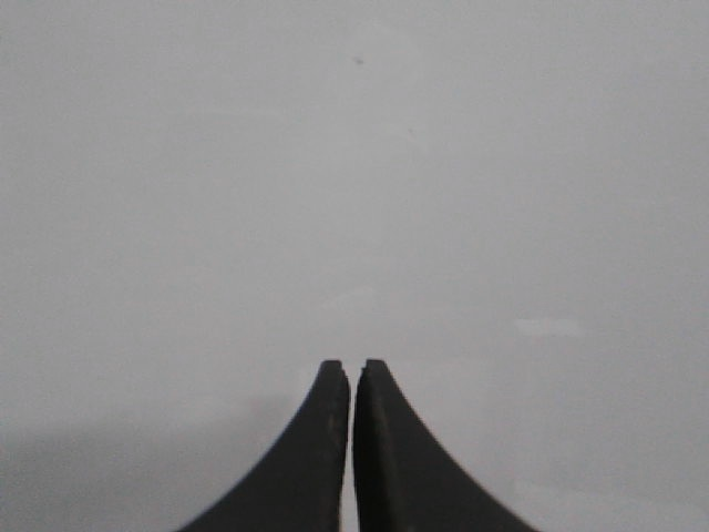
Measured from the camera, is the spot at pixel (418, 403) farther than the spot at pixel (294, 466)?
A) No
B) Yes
B

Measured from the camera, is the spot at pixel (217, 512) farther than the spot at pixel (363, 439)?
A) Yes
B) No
B

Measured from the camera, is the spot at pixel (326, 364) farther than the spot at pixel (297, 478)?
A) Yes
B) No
A

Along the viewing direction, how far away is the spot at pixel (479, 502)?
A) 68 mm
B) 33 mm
A

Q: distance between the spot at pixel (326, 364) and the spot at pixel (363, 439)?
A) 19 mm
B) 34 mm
A

